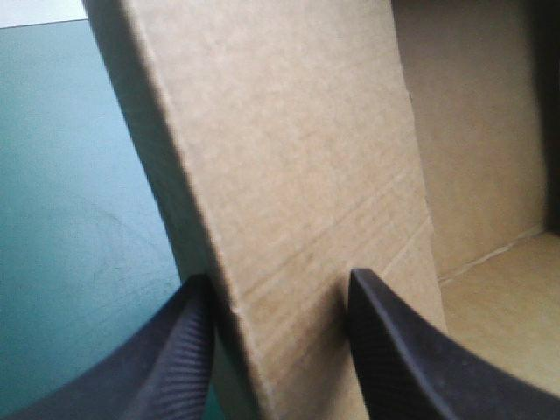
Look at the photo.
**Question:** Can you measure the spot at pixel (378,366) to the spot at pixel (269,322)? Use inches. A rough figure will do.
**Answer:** 1

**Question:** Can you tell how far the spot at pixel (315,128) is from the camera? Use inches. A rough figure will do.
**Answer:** 5

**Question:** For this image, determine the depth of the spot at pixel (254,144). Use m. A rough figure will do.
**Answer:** 0.11

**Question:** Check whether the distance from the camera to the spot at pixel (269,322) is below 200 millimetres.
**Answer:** Yes

